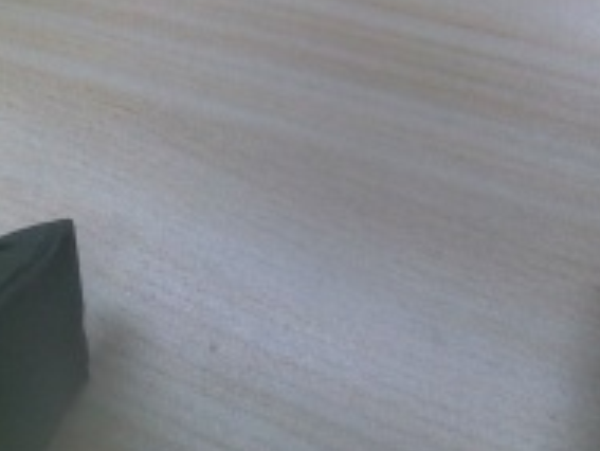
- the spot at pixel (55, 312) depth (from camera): 0.084 m
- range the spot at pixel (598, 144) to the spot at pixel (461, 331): 0.046 m
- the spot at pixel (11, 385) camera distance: 0.074 m
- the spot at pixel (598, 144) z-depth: 0.126 m
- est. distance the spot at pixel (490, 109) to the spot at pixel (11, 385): 0.095 m
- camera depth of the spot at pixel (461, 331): 0.110 m
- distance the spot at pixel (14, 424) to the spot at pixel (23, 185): 0.060 m
